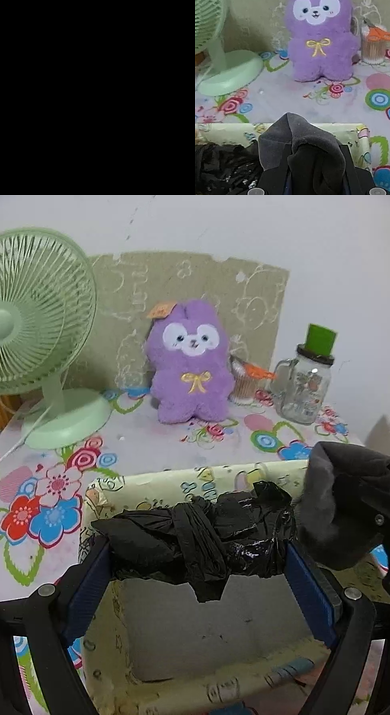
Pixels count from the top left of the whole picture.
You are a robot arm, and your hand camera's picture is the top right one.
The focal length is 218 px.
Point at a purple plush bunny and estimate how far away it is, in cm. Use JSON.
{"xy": [319, 31], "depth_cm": 38.6}
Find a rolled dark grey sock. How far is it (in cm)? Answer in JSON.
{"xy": [314, 166], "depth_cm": 9.5}
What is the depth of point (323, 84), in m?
0.42
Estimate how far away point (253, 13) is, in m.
0.51
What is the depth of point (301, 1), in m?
0.40
